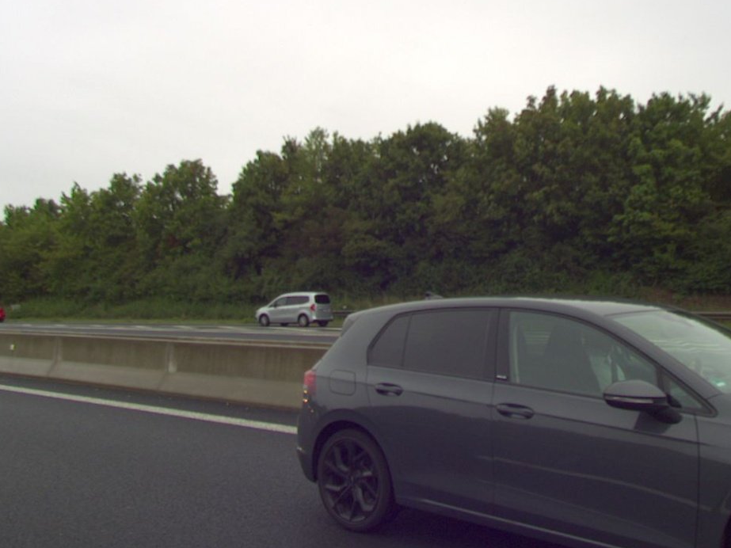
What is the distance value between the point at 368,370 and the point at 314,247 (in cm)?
4611

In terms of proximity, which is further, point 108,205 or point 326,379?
point 108,205

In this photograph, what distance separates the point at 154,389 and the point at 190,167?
5386 cm

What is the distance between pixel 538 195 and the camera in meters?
43.3

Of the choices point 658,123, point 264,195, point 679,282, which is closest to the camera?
point 679,282

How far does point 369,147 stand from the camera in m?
56.1

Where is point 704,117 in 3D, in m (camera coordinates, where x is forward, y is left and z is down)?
(44.39, -19.15, -8.57)

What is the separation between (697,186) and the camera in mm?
40077

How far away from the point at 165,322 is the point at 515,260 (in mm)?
26836

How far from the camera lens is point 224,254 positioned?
55.2 meters

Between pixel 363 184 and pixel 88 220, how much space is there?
101 feet

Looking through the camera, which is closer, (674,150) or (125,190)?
(674,150)

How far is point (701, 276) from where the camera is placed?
38.2 metres

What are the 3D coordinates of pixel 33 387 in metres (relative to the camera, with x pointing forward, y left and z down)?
(13.87, 5.78, 1.93)

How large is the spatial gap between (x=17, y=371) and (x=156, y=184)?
5208cm

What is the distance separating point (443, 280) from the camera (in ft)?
152

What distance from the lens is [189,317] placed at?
56968mm

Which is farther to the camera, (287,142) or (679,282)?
(287,142)

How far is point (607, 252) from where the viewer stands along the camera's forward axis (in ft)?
148

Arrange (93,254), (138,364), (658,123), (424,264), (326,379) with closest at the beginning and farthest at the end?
(326,379) → (138,364) → (658,123) → (424,264) → (93,254)

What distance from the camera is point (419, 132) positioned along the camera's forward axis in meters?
50.4

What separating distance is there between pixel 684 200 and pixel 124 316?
1634 inches

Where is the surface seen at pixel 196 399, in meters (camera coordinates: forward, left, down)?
(11.31, 2.41, 1.74)
